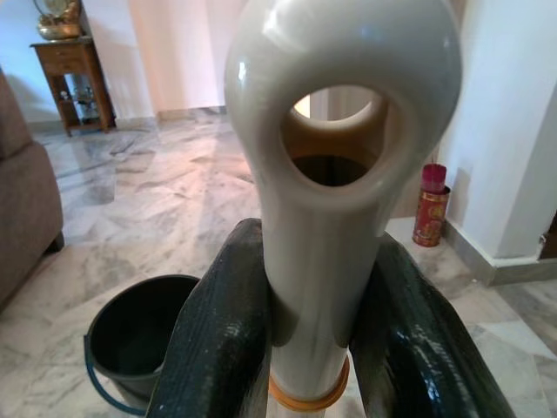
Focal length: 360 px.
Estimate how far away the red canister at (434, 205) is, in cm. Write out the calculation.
Actual size: about 9.0 cm
Opposite edges: (418, 203), (445, 207)
Size in the image = sqrt((445 - 418)^2 + (207 - 203)^2) = 27 px
Depth = focal length * actual size / size in the image = 360 * 9.0 / 27 = 120.0 cm
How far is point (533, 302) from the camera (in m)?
1.046
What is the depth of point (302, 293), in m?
0.065
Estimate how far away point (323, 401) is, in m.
0.098
